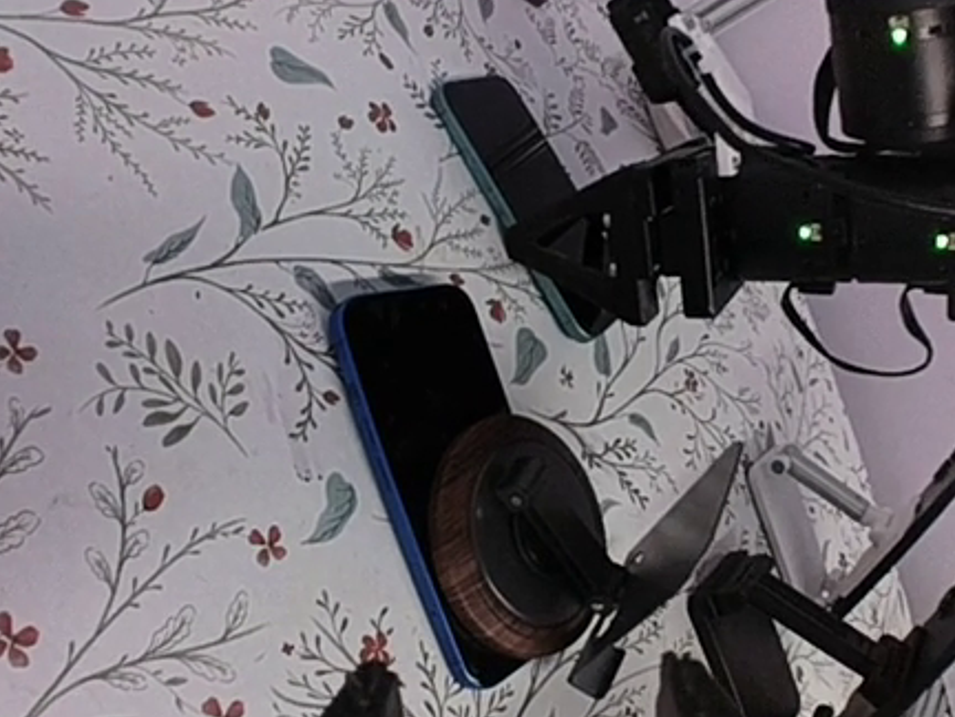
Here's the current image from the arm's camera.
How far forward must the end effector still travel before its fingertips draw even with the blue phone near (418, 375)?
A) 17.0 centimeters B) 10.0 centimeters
A
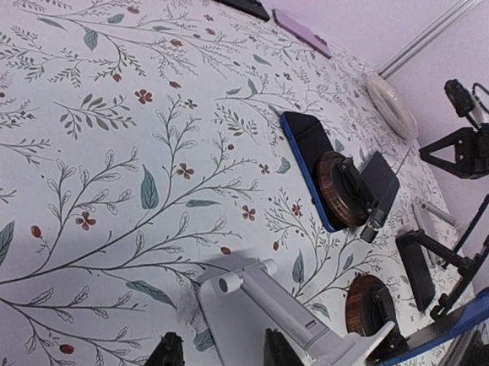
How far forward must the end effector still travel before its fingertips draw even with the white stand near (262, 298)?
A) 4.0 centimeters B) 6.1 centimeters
B
